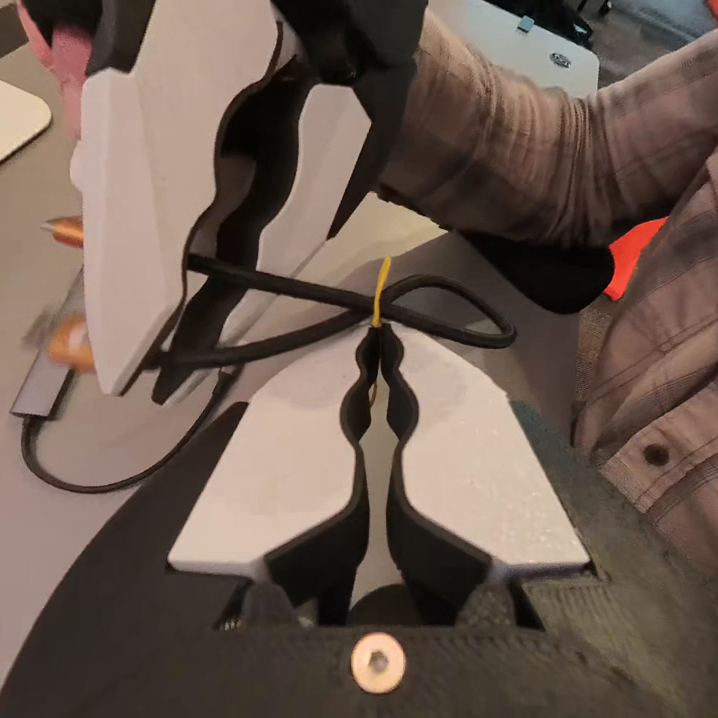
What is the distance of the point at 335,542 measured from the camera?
68 mm

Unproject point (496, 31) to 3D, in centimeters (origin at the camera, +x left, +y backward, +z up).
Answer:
(-20.7, -63.1, 48.6)

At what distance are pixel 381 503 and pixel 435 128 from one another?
0.246 m

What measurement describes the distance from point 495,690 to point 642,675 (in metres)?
0.019

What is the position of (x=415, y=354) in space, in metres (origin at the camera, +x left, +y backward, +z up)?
(-0.015, -0.110, 0.001)

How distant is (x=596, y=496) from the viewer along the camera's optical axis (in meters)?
0.071

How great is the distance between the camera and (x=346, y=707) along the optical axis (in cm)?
4.5

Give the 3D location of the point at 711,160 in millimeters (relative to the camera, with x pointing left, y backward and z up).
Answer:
(-223, -260, 126)

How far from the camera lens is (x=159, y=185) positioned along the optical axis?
86mm

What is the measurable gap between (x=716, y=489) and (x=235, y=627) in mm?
261

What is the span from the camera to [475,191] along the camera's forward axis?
31.6 centimetres

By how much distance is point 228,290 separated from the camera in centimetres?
10.8

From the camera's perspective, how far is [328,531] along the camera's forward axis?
0.222 ft

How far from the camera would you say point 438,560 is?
67 mm

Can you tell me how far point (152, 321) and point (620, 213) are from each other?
0.364m

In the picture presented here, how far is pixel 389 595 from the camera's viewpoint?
25.0 centimetres
